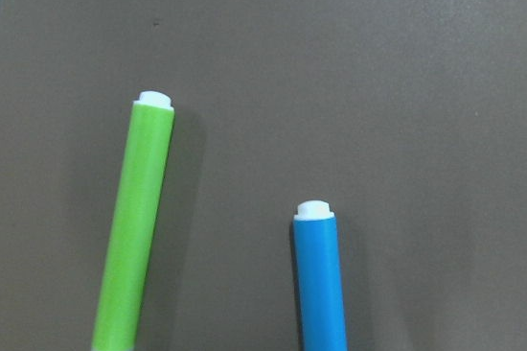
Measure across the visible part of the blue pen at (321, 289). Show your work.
Physical size ≈ 1.6 cm
Opposite edges: (298, 291), (341, 288)
Size in the image = √((341 - 298)² + (291 - 288)²) = 43 px
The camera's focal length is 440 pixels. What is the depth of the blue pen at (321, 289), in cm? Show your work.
Distance = focal length · physical size / size in the image = 440 · 1.6 / 43 = 16.4 cm
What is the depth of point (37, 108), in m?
0.18
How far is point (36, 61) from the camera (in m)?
0.18
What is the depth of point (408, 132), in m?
0.17
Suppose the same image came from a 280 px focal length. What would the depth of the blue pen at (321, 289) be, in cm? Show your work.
Distance = focal length · physical size / size in the image = 280 · 1.6 / 43 = 10.4 cm
